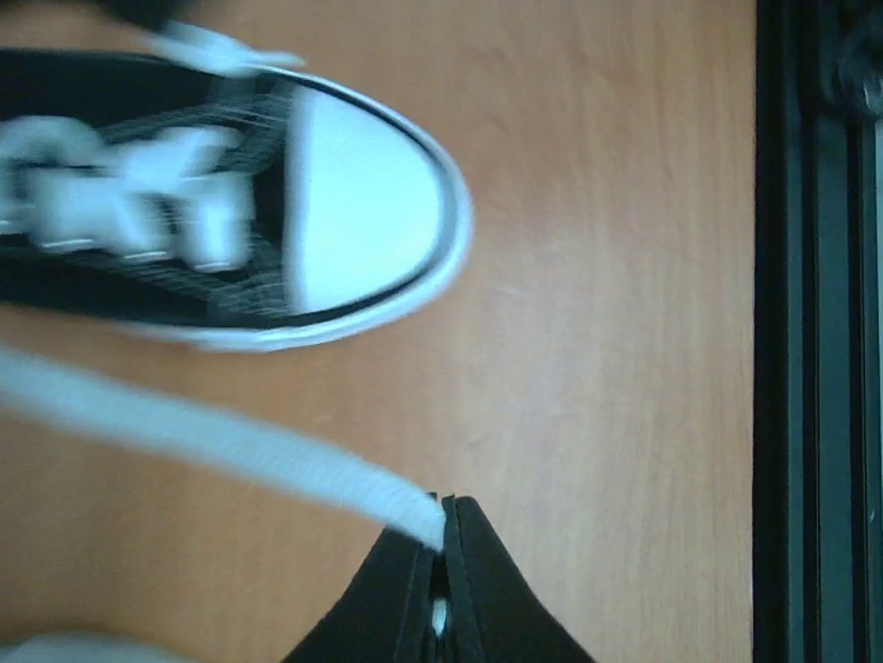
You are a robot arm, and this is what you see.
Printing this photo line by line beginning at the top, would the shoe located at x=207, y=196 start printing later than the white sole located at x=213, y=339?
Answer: no
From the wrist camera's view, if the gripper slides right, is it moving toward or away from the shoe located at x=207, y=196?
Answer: away from
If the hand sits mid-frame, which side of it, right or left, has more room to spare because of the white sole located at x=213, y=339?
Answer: right
